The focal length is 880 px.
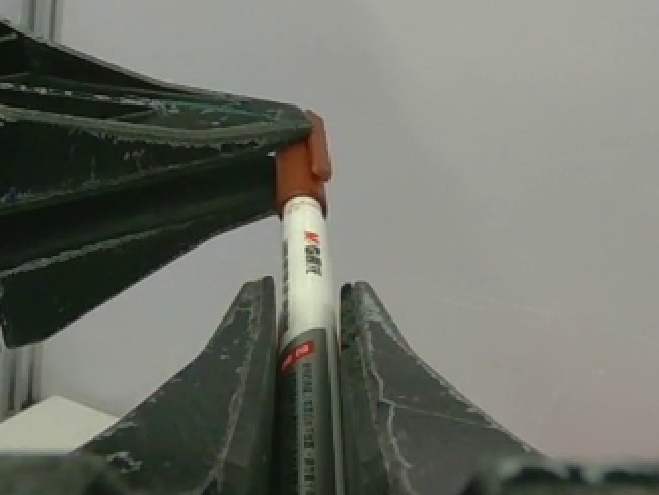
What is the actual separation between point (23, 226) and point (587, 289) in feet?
2.08

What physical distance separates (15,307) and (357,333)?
109mm

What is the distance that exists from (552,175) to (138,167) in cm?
60.3

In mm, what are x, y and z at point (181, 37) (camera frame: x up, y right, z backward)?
(206, -145, -847)

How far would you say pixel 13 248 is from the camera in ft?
0.63

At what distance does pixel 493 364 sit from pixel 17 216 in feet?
2.16

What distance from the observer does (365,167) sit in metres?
0.81

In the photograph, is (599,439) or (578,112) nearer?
(578,112)

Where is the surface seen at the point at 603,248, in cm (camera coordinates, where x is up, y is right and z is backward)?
(0.0, 23.1, -74.3)

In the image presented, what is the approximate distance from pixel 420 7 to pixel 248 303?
66.7 cm

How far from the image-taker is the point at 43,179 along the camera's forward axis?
18.3 cm

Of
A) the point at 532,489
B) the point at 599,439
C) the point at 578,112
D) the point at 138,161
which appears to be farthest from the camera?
the point at 599,439

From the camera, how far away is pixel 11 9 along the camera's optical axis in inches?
33.88

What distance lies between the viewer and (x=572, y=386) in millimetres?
778

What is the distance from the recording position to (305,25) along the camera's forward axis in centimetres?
79.7

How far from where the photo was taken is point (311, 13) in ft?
2.60

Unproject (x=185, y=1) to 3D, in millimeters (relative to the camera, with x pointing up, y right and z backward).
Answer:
(239, -140, -836)

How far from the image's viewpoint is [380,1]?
766 mm

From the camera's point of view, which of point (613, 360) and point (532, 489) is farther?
point (613, 360)

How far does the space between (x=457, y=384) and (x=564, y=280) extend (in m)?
0.14

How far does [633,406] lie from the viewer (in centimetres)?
76.2

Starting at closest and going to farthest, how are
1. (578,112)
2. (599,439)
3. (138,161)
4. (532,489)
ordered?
(532,489), (138,161), (578,112), (599,439)
